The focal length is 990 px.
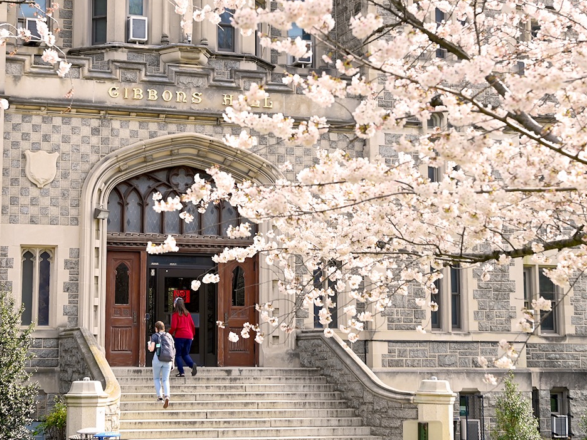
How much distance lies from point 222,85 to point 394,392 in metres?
6.94

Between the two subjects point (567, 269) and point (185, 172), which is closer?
point (567, 269)

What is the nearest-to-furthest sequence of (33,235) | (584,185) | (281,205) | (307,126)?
(584,185) < (307,126) < (281,205) < (33,235)

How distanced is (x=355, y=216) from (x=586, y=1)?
3.71 m

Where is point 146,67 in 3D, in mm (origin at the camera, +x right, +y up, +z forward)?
(-2878, 2989, 19263)

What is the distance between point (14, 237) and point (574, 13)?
454 inches

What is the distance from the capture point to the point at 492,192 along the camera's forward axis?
8.62m

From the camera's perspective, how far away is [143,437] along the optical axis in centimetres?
1584

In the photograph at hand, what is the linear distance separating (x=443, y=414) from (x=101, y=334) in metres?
6.62

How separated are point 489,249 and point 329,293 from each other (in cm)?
449

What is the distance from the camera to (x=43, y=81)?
18611mm

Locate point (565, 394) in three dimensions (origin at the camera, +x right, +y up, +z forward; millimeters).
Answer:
(5943, -3827, 22023)

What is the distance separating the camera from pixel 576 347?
22328mm

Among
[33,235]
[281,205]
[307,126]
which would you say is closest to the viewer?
[307,126]

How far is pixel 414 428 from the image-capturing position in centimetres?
880

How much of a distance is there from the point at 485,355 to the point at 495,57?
12427 mm

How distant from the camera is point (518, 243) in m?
11.8

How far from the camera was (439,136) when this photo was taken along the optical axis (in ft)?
26.5

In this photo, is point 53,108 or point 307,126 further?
point 53,108

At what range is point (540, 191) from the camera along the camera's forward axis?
27.2 feet

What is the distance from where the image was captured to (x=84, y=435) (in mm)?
13513

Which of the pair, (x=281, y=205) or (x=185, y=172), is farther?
(x=185, y=172)

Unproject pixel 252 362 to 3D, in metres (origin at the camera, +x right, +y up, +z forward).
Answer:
(-0.84, -2.90, 20.08)
